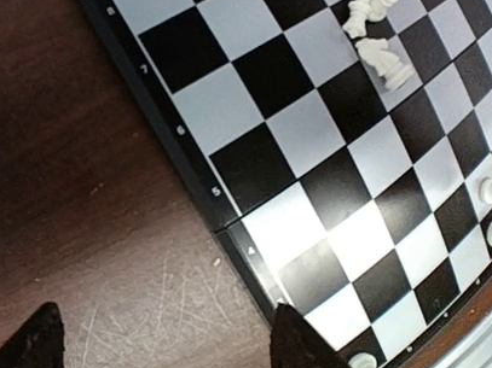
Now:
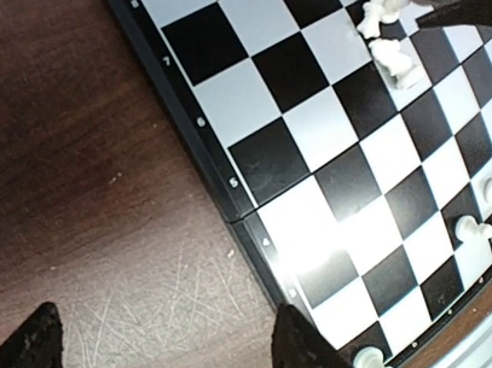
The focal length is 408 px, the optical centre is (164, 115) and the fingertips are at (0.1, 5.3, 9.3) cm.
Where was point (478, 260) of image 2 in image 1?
[474, 261]
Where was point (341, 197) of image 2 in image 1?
[329, 202]
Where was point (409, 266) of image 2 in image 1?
[402, 270]
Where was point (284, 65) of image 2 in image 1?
[266, 69]
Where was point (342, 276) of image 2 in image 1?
[332, 284]
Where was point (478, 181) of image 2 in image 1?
[472, 181]
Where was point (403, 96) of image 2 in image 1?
[393, 96]
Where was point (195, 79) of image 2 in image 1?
[174, 86]
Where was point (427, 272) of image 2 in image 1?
[421, 275]
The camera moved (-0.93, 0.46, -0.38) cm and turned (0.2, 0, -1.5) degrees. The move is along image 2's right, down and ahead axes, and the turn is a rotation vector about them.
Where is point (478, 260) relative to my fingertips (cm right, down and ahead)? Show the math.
In image 1: (474, 261)
Lens distortion: too large to triangulate
Estimated depth ≈ 19.3 cm
Right of the camera ≈ 19.7 cm
Down from the camera ≈ 9.1 cm
Offset = (right, down, depth) - fingertips = (19.7, 9.1, 19.3) - (0.1, 5.3, 9.3) = (19.6, 3.8, 10.0) cm
Would closing now pinch that exact spot? no
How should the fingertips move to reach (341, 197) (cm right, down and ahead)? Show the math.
In image 1: (329, 202)
Lens distortion: too large to triangulate
Estimated depth ≈ 18.7 cm
Right of the camera ≈ 8.8 cm
Down from the camera ≈ 4.1 cm
Offset = (right, down, depth) - fingertips = (8.8, 4.1, 18.7) - (0.1, 5.3, 9.3) = (8.7, -1.2, 9.4) cm
Would closing now pinch that exact spot? no
